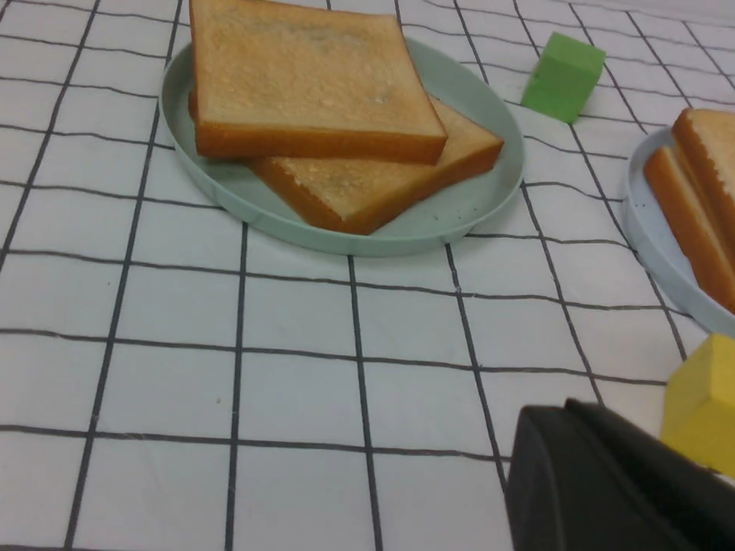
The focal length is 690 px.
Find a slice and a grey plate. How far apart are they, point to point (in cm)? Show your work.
Slice: at (311, 92), depth ≈ 31.9 cm
Grey plate: at (645, 223), depth ≈ 35.1 cm
Offset in the image plane ≈ 17.9 cm
Depth offset = 35.1 − 31.9 = 3.2 cm
Straight-line distance = √(offset in the image plane² + depth offset²) = √(17.9² + 3.2²) = 18.2 cm
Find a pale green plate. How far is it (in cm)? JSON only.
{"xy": [440, 219], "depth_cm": 32.4}
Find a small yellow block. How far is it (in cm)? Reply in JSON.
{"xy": [720, 429], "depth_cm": 24.5}
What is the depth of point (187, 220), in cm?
29.9
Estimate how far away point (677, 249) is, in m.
0.34
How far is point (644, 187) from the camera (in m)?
0.37
